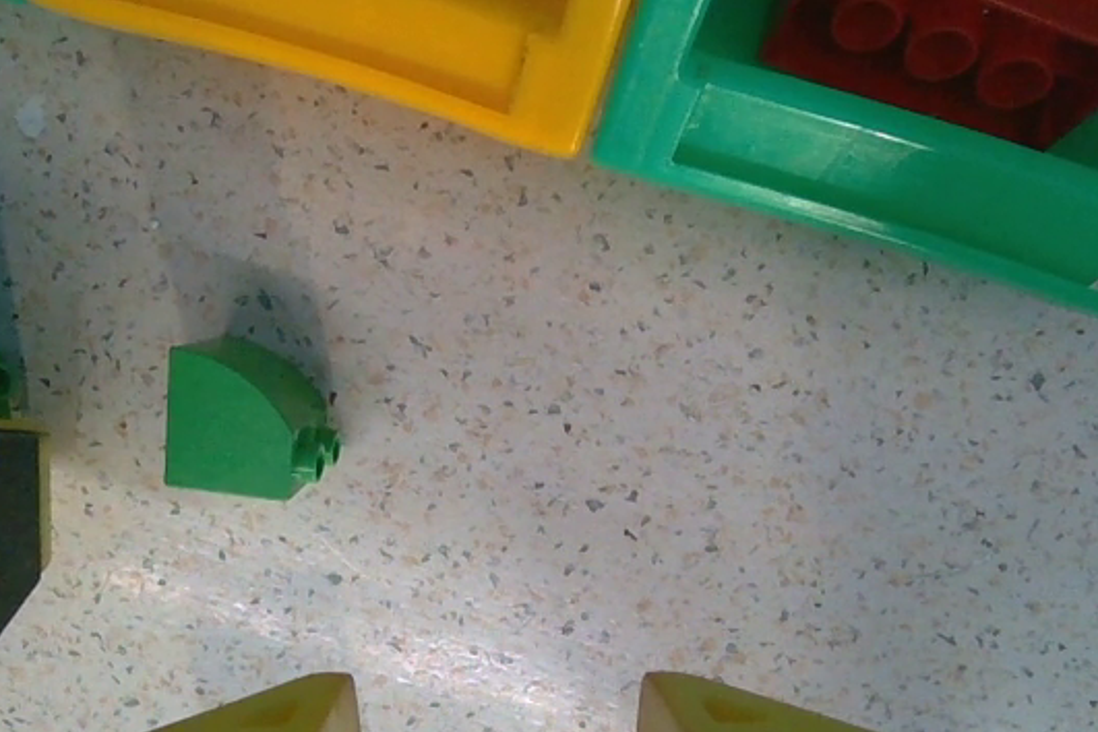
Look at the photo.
Does the small green plastic brick at pixel (x=249, y=435) fit in 2 centimetres of space side to side?
No

depth of the red lego at pixel (x=939, y=13)
No need to be exact. Say it as you would aloud.
Fifteen centimetres

Report the depth value at the small green plastic brick at pixel (x=249, y=435). No need to be exact. Say it as you would aloud.
Eighteen centimetres

